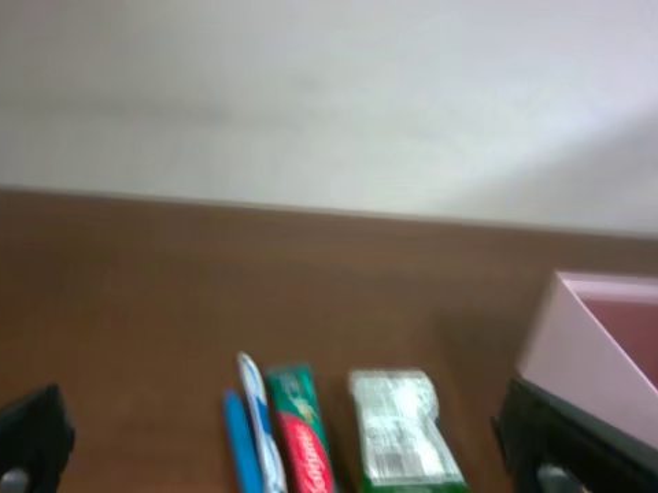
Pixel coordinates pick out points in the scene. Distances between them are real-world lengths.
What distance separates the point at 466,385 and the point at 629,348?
126mm

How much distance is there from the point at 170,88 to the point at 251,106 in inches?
4.30

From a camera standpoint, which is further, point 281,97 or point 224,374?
point 281,97

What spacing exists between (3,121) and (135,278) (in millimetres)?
369

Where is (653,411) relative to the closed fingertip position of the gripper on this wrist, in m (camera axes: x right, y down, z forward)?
(0.169, 0.048, 0.138)

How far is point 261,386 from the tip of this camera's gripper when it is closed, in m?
0.24

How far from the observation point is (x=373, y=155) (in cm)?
60.5

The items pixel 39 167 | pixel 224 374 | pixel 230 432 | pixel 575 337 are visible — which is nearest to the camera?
pixel 230 432

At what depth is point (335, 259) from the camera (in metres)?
0.51

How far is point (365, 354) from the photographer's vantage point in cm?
37.7

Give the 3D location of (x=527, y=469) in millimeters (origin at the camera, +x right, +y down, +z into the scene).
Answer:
(38, 43, 89)

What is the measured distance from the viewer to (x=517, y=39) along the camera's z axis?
1.759ft

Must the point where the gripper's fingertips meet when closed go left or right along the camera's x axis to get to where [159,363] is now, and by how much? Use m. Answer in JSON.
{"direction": "left", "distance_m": 0.125}

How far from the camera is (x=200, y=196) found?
63.7 cm

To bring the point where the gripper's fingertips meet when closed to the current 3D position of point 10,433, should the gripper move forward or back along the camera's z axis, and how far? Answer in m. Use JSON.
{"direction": "back", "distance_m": 0.024}

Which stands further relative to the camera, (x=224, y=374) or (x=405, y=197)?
(x=405, y=197)

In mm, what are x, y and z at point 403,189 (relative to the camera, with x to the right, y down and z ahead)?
(101, -79, 628)

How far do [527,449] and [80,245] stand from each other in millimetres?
524

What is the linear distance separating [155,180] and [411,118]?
36.6 cm

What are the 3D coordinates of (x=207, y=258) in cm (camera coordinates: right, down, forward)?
(-13.8, 1.3, 49.4)

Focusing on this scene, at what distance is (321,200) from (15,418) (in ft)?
1.89

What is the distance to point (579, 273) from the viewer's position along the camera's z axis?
1.755 feet

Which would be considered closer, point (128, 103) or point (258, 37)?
point (258, 37)

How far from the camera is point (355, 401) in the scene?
29.9cm

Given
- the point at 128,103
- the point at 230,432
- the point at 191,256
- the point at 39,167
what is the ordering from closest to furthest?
the point at 230,432
the point at 191,256
the point at 128,103
the point at 39,167

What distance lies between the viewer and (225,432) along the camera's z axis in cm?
29.3

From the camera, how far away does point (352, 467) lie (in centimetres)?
28.1
